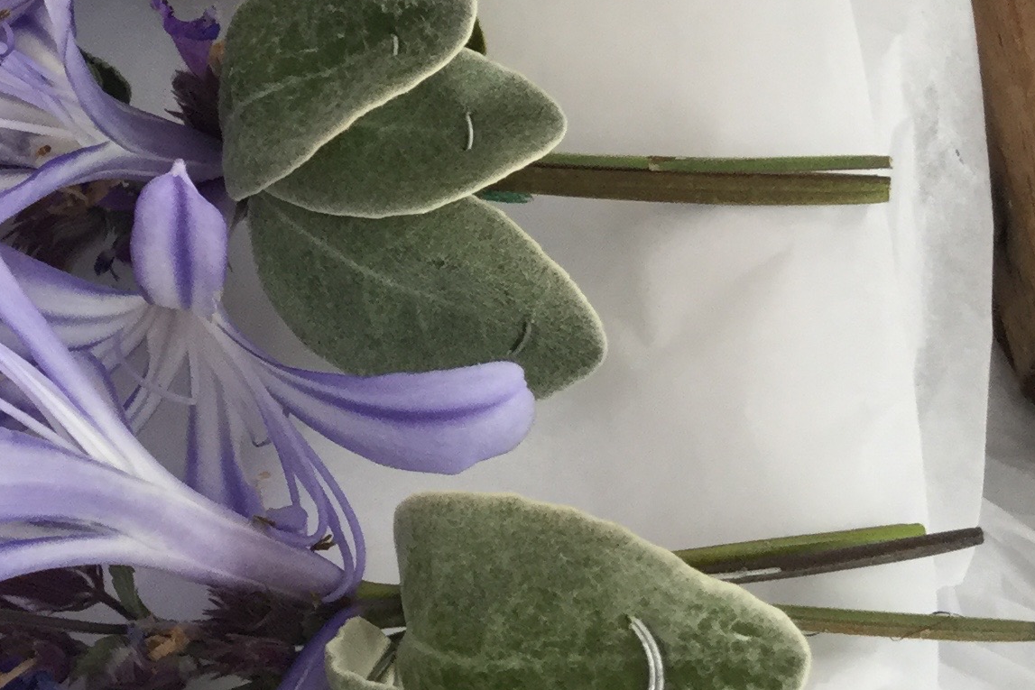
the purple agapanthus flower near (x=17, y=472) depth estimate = 35 cm.
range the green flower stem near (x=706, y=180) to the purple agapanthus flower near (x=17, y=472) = 10 cm.
